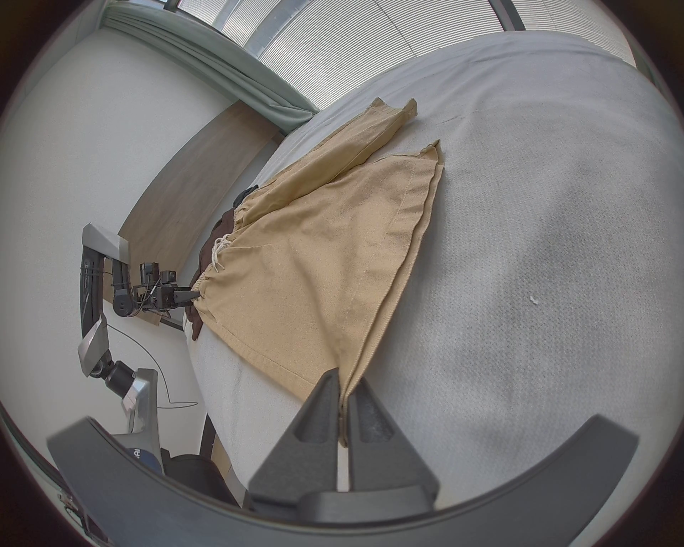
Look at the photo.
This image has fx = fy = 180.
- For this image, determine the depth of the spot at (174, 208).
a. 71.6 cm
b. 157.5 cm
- a. 71.6 cm
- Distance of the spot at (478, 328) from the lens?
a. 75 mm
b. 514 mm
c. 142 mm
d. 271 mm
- a. 75 mm
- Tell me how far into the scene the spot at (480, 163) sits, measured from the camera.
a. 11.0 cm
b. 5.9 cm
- a. 11.0 cm
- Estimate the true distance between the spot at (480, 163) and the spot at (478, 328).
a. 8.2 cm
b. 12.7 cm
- b. 12.7 cm
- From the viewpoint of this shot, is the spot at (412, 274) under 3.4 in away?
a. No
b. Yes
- a. No
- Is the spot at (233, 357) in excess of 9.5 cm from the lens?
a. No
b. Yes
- b. Yes
